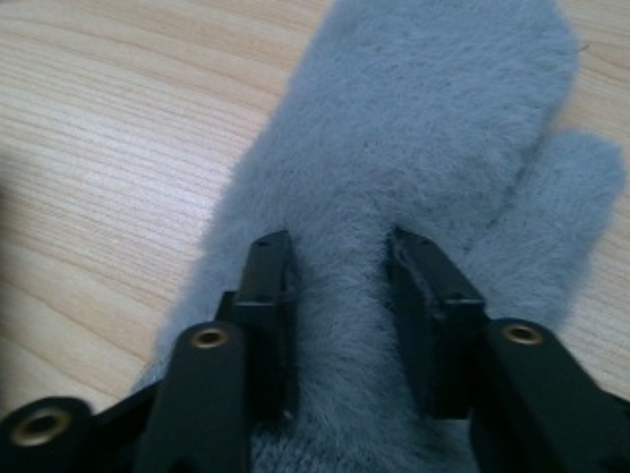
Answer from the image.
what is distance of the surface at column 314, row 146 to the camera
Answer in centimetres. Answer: Roughly 13.1 centimetres.
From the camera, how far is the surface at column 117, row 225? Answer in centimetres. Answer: Estimated at 13.5 centimetres.
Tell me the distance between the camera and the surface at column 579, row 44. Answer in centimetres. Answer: Somewhere near 16.4 centimetres.
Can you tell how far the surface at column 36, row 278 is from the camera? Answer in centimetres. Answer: 12.7 centimetres.
